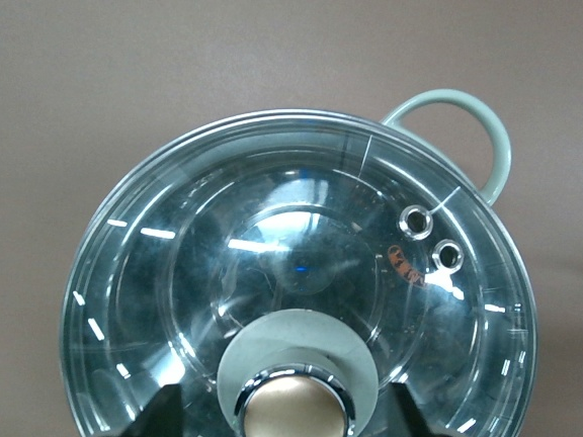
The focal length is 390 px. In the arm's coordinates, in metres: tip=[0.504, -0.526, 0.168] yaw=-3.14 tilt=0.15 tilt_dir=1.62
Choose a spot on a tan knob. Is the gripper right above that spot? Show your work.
Tan knob: pixel (294, 419)
Where the gripper would land: (285, 395)
Error right in the picture: about 0.004 m
Error up in the picture: about 0.005 m (measured in the arm's xy plane; from this camera angle, the point appears below the landing spot)
Picture right, in the arm's axes = (cos(yaw), sin(yaw)) = (cos(-3.14), sin(-3.14)) = (-1.000, -0.002)
Picture up, in the arm's axes = (-sin(yaw), cos(yaw)) = (0.002, -1.000)
Move = error right * picture right + error up * picture up = 0.004 * (-1.000, -0.002) + 0.005 * (0.002, -1.000) = (-0.004, -0.005) m
New position = tip + move = (0.504, -0.526) + (-0.004, -0.005) = (0.500, -0.531) m
Distance to move = sqrt((-0.004)^2 + (-0.005)^2) = 0.006 m
Lined up (within 0.02 m)? 0.006 < 0.02, so yes
